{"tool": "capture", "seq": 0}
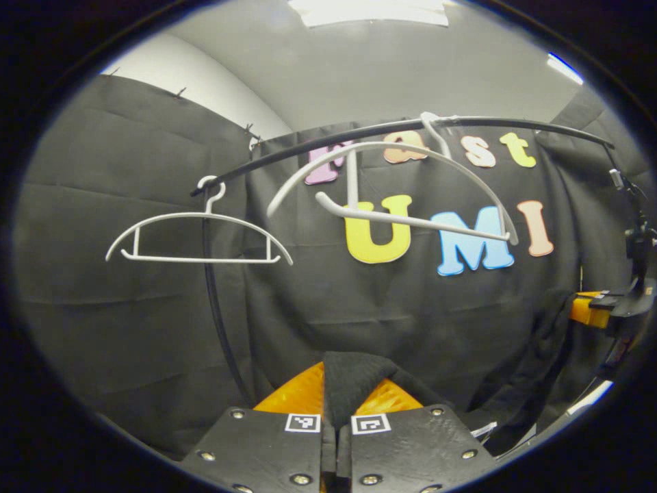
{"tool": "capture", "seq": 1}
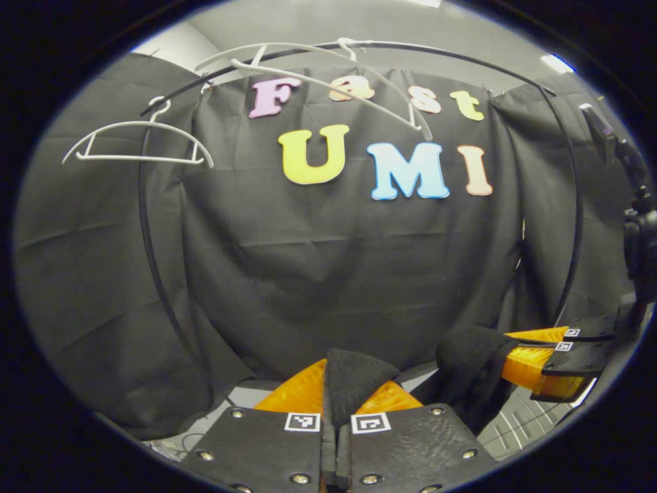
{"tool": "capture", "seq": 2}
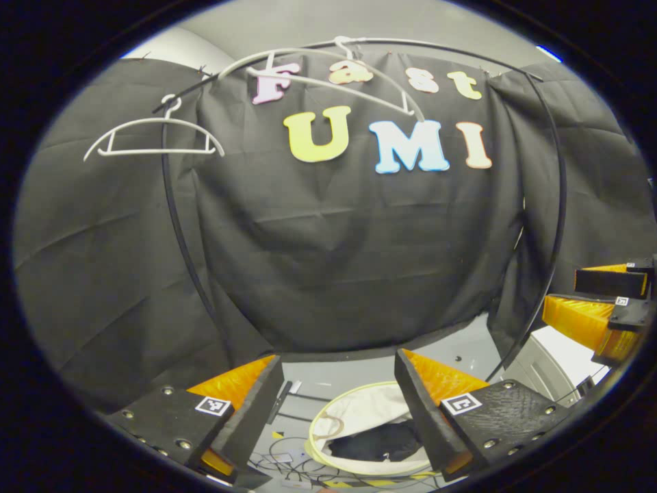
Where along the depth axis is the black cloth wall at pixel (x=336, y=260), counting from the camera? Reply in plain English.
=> 101.2 cm.
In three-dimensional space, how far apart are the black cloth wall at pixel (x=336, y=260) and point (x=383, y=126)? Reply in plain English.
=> 76.5 cm
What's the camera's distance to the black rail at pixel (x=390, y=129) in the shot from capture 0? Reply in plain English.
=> The black rail at pixel (x=390, y=129) in the shot from capture 0 sits about 27.3 cm away.
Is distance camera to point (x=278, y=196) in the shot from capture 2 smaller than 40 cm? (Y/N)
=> N.
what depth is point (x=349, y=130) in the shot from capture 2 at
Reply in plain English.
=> I'd say 88.7 cm.
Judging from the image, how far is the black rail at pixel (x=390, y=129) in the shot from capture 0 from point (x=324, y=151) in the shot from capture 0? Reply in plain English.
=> ~95.5 cm
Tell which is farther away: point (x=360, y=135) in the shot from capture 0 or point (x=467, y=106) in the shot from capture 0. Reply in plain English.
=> Looks like point (x=467, y=106) in the shot from capture 0.
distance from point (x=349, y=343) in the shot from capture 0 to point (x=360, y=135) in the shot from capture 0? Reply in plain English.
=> I'd say 85.6 cm.
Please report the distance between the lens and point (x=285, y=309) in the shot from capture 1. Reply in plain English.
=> The camera is 93.4 cm from point (x=285, y=309) in the shot from capture 1.
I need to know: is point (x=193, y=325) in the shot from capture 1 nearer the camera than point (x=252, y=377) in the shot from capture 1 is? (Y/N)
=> Y.
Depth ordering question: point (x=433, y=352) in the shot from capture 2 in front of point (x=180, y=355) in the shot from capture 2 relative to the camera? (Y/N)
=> N.
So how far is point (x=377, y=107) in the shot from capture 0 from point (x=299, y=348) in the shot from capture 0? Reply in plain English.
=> Estimated: 288.2 cm.
